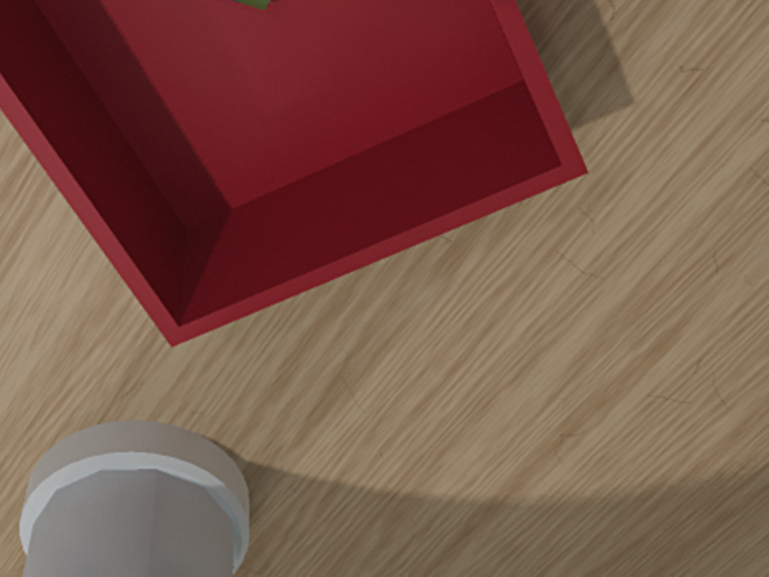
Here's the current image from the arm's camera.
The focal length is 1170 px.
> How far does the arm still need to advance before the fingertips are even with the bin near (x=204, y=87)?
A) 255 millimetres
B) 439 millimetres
A
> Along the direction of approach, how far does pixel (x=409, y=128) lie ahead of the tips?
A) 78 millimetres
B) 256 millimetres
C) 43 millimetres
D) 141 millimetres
B
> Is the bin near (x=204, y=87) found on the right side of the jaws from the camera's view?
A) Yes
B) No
B
